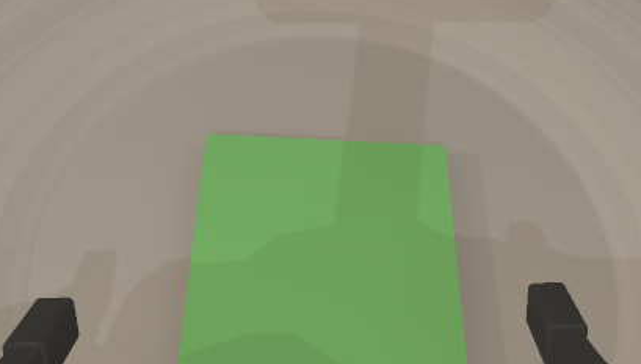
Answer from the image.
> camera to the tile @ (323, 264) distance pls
~7.3 in
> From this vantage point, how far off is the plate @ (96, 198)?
~7.7 in
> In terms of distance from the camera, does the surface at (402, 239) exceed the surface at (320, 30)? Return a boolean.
False
